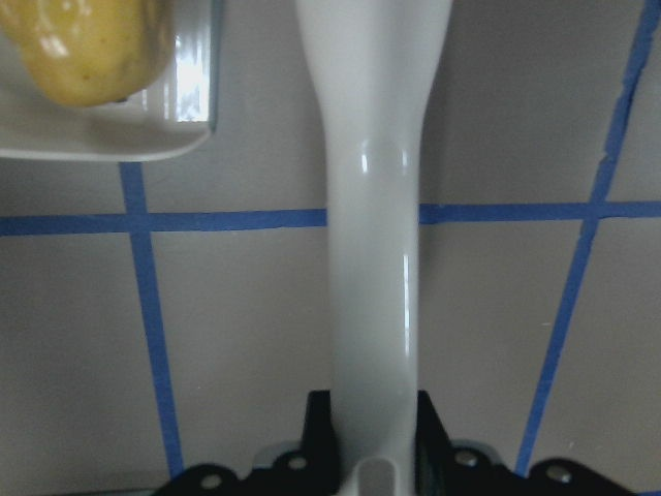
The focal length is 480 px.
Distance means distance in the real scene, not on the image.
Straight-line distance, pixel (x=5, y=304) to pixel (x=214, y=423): 13.4 cm.
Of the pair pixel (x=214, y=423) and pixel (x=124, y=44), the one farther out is pixel (x=214, y=423).
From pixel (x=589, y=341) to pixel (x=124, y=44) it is 30.2 cm.
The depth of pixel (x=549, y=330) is 29.3 cm.
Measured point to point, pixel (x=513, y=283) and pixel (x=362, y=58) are 20.2 cm apart.
